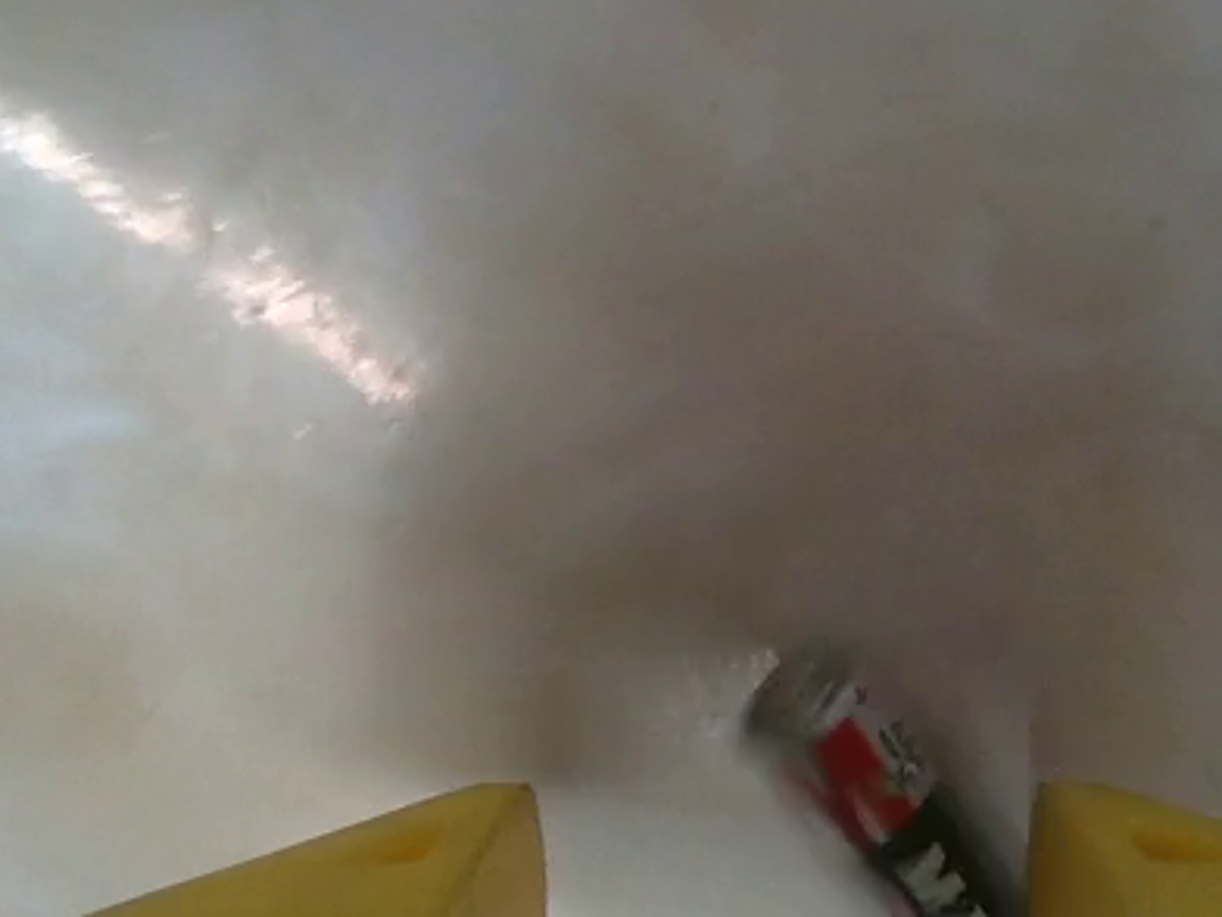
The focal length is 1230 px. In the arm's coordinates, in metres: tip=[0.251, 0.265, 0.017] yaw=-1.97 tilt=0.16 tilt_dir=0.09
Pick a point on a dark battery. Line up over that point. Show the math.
Dark battery: pixel (921, 878)
Going straight down, the gripper lands at: (792, 802)
Gap right in the image ≈ 0.010 m
Gap up in the image ≈ -0.005 m
Image right, in the arm's axes = (cos(yaw), sin(yaw)) = (cos(-1.97), sin(-1.97)) = (-0.389, -0.921)
Image up, in the arm's axes = (-sin(yaw), cos(yaw)) = (0.921, -0.389)
Move = gap right · image right + gap up · image up = 0.010 · (-0.389, -0.921) + (-0.005) · (0.921, -0.389) = (-0.008, -0.007) m
Target = tip + move = (0.251, 0.265) + (-0.008, -0.007) = (0.243, 0.258) m
Length of the move = √((-0.008)² + (-0.007)²) = 0.011 m
Lined up already (within 0.02 m)? 0.011 < 0.02, so yes
